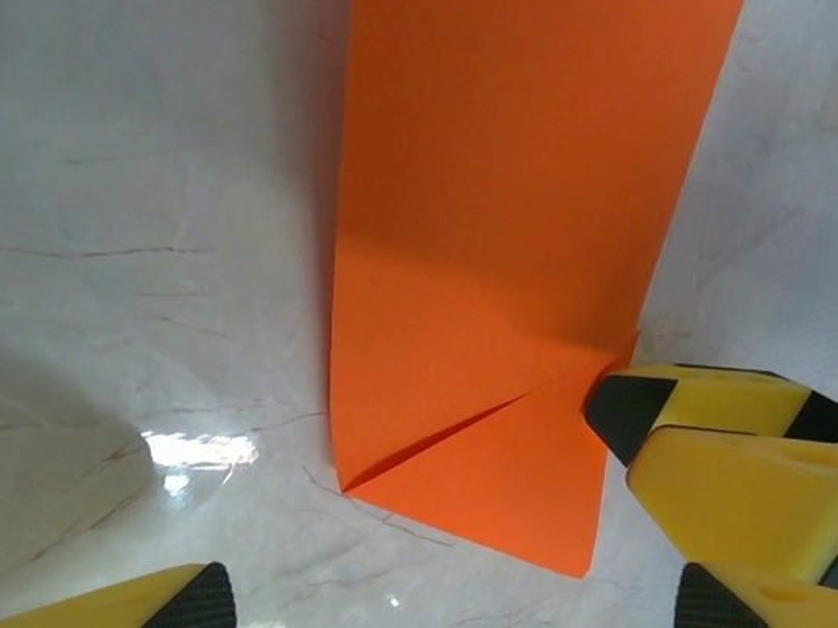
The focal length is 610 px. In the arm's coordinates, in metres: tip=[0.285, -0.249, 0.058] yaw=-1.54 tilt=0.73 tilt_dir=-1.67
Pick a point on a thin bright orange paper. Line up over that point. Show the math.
Thin bright orange paper: at (524, 120)
Where the gripper would land: (311, 465)
Offset right in the image ≈ 0.052 m
Offset up in the image ≈ 0.058 m
Image right, in the arm's axes = (cos(yaw), sin(yaw)) = (cos(-1.54), sin(-1.54)) = (0.031, -1.000)
Image up, in the arm's axes = (-sin(yaw), cos(yaw)) = (1.000, 0.031)
Move = offset right · image right + offset up · image up = 0.052 · (0.031, -1.000) + 0.058 · (1.000, 0.031) = (0.060, -0.050) m
Goal = tip + move = (0.285, -0.249) + (0.060, -0.050) = (0.345, -0.299) m
Length of the move = √(0.060² + (-0.050)²) = 0.078 m
Already lined up (within 0.02 m)? 0.078 ≥ 0.02, so no
